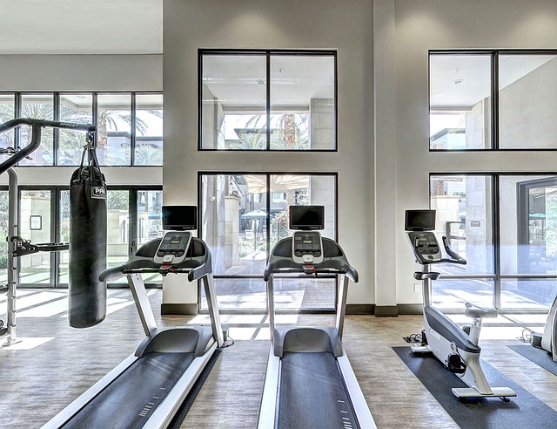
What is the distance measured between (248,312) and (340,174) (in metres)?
2.74

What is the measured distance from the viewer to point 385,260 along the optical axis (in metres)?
5.14

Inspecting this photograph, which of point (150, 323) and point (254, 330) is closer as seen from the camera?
point (150, 323)

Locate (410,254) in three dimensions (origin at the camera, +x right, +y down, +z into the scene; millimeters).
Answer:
(2137, 642, 5246)

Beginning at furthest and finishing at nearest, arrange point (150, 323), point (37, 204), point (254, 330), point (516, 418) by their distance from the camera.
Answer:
point (37, 204), point (254, 330), point (150, 323), point (516, 418)

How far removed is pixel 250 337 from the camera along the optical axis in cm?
436

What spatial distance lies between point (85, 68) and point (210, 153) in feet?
13.6

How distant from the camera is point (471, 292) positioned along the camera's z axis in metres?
5.51

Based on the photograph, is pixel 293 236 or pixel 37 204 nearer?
pixel 293 236

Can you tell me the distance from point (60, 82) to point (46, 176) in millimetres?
2068

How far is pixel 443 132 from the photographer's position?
5.43m

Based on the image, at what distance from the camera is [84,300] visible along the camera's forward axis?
290 cm

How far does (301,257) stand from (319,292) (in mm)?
2169

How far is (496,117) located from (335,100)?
2663 millimetres

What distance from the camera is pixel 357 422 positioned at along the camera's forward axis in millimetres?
2303

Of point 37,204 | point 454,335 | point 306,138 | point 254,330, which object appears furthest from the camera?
point 37,204

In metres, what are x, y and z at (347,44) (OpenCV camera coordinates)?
(1.14, -2.79, 5.31)

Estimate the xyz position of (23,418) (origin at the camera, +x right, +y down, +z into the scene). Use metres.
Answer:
(-2.05, 1.64, 2.61)

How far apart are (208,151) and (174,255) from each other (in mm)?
2326

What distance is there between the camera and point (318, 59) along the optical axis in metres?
5.48

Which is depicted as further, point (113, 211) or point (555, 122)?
point (113, 211)

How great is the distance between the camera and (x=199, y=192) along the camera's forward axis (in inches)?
210

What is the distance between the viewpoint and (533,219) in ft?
17.9
